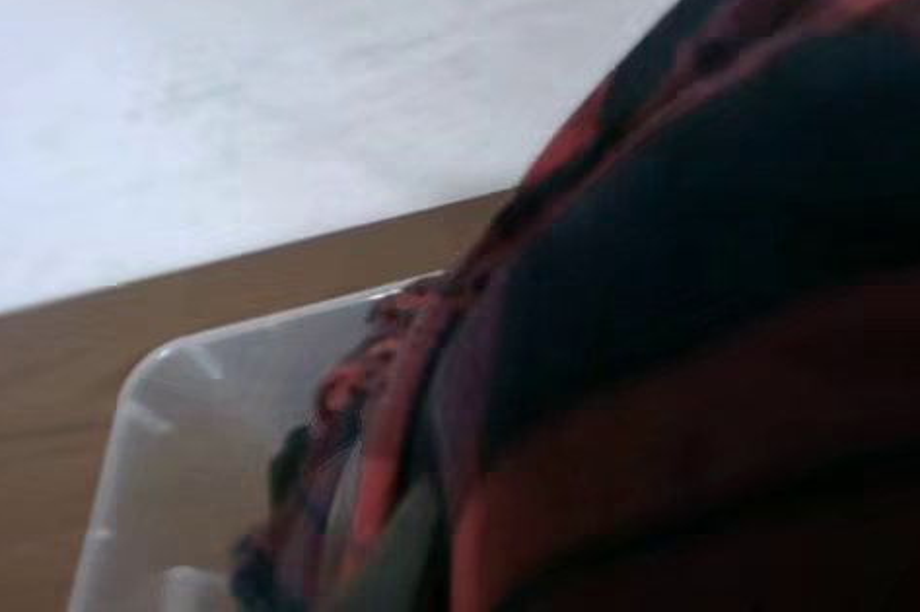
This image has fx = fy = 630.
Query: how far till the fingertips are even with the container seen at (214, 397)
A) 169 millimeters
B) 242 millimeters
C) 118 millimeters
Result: A
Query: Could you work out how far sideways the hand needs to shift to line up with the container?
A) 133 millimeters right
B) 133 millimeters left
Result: B
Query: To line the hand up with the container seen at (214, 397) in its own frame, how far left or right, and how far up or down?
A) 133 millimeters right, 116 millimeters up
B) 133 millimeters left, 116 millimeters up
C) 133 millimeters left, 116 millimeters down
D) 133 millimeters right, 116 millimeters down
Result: C
